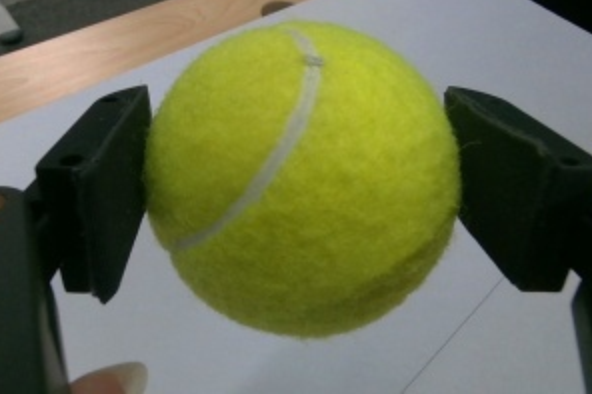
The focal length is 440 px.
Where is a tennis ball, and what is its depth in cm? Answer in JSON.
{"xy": [301, 165], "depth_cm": 6.2}
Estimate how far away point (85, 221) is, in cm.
7.2
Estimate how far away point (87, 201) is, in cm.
7.1
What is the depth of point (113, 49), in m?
0.410
